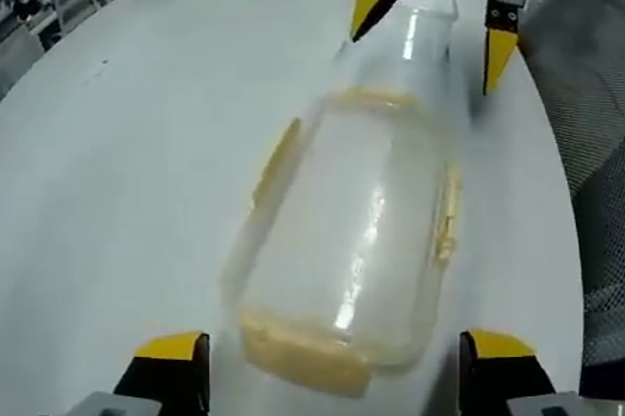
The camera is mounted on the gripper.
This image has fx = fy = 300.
The container at (x=346, y=243) is roughly 11.8 cm across.
